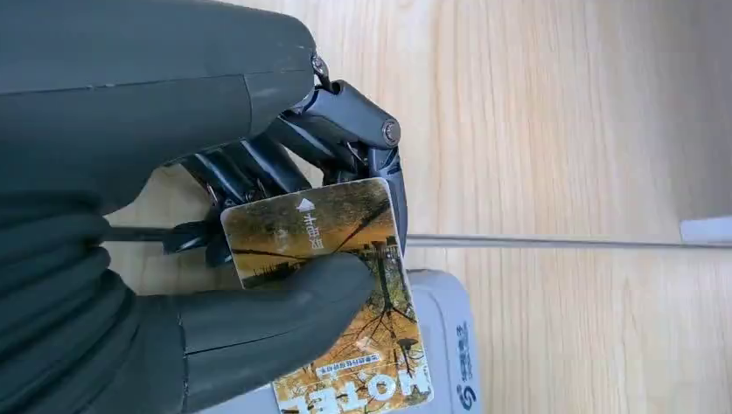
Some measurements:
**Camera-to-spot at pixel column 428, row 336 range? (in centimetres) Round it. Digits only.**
15

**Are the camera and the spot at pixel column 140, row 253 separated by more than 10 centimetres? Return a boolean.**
true

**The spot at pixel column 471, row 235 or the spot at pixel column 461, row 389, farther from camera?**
spot at pixel column 471, row 235

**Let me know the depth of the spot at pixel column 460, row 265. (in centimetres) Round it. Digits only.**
18

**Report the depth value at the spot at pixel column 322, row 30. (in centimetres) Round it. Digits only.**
17

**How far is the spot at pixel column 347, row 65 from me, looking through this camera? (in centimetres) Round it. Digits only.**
18

